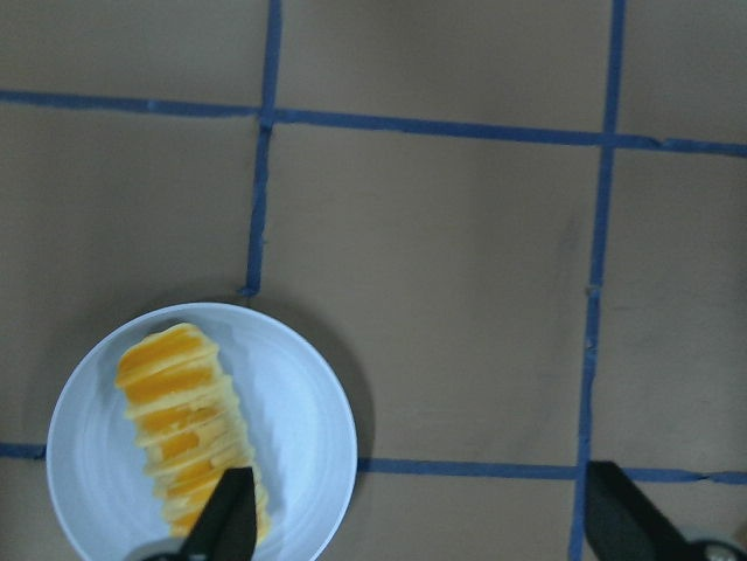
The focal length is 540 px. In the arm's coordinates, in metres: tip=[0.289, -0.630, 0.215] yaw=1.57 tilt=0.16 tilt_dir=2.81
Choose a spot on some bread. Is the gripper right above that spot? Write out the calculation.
Bread: pixel (182, 400)
Going straight down, the gripper lands at: (378, 373)
Error right in the picture: about -0.123 m
Error up in the picture: about -0.006 m
Picture right, in the arm's axes = (cos(yaw), sin(yaw)) = (cos(1.57), sin(1.57)) = (0.001, 1.000)
Picture up, in the arm's axes = (-sin(yaw), cos(yaw)) = (-1.000, 0.001)
Move = error right * picture right + error up * picture up = -0.123 * (0.001, 1.000) + (-0.006) * (-1.000, 0.001) = (0.006, -0.123) m
New position = tip + move = (0.289, -0.630) + (0.006, -0.123) = (0.295, -0.753) m
Distance to move = sqrt(0.006^2 + (-0.123)^2) = 0.123 m
Lined up (within 0.02 m)? 0.123 >= 0.02, so no
